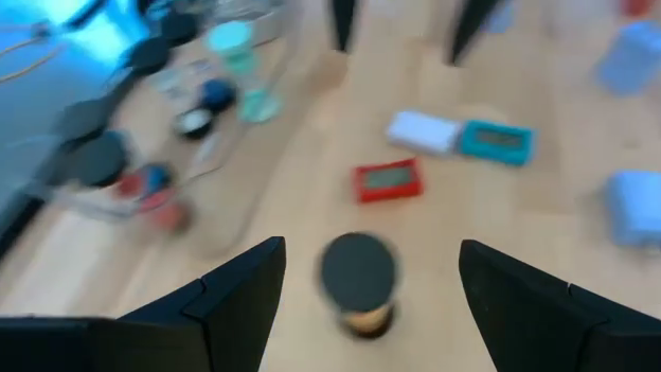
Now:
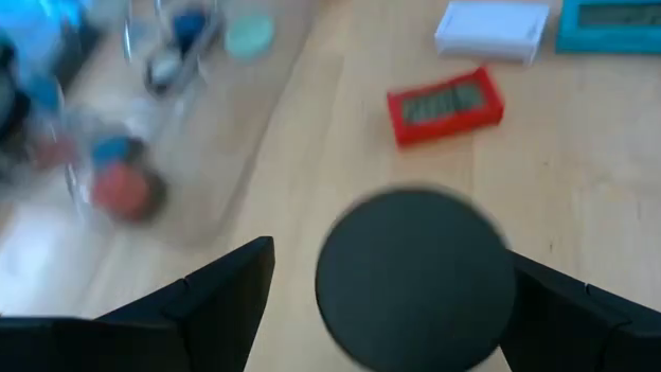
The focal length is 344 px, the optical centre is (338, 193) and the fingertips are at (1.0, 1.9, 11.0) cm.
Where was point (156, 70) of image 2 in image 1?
[186, 122]
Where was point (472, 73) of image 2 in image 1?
[408, 161]
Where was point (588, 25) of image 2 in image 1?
[479, 141]
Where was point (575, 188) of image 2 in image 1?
[460, 240]
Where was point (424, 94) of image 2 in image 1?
[377, 170]
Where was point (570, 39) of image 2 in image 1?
[467, 149]
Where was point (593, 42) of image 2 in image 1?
[481, 152]
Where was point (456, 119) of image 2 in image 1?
[396, 189]
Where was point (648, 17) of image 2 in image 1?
[510, 142]
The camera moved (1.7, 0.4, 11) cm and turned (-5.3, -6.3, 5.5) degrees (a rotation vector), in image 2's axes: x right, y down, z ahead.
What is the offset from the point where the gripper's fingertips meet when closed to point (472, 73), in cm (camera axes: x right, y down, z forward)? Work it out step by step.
Same point in image 1: (408, 161)
Lens distortion: small
Corrected for the turn = (408, 161) rotated by (5.3, 6.3, -5.5) degrees = (445, 118)
Disparity in y = 118 - 73 = 45 px
Pixels from centre = 118 - 193 = -75 px
Depth = (focal length × move down - pixels from centre × move ahead) / disparity = (344 × 0.4 - (-75) × 11) / 45 = (137.6 - (-825)) / 45 = 962.6 / 45 = 21.4 cm
Right of the camera = (x - centre x) × depth / focal length = (472 - 338) × 21.4 / 344 = 8.3 cm
Down from the camera = (y - centre y) × depth / focal length = (73 - 193) × 21.4 / 344 = -7.5 cm
From the fingertips = (right, down, depth) - fingertips = (8.3, -7.5, 21.4) - (1.0, 1.9, 11.0) = (7.3, -9.4, 10.4) cm
Is that point where the fingertips would close? no
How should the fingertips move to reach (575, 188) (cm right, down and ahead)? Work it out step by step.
Same point in image 1: (460, 240)
Lens distortion: small
Corrected for the turn = (460, 240) rotated by (5.3, 6.3, -5.5) degrees = (506, 195)
Disparity in x = 506 - 575 = -69 px
Pixels from centre = 506 - 338 = 168 px
Depth = (focal length × move right - pixels from centre × move ahead) / disparity = (344 × 1.7 - 168 × 11) / (-69) = (584.8 - 1848) / (-69) = -1263.2 / (-69) = 18.3 cm
Right of the camera ≈ 12.8 cm
Down from the camera ≈ -0.3 cm
From the fingertips = (right, down, depth) - fingertips = (12.8, -0.3, 18.3) - (1.0, 1.9, 11.0) = (11.8, -2.2, 7.3) cm
Is that point where the fingertips would close? no
